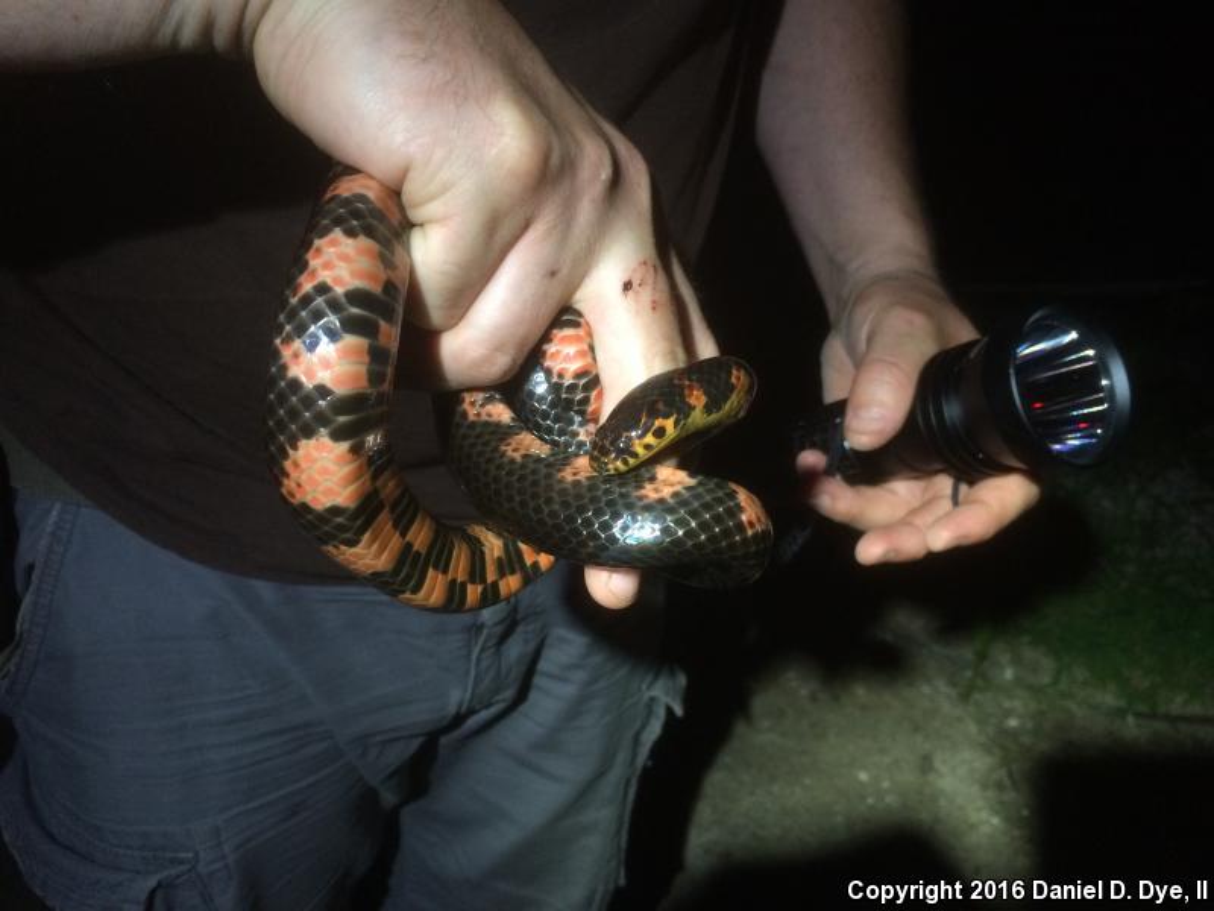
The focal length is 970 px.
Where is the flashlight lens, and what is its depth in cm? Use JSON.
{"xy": [1066, 389], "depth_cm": 41.0}
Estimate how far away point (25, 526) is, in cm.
40.1
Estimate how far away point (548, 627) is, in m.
0.497
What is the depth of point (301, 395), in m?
0.291
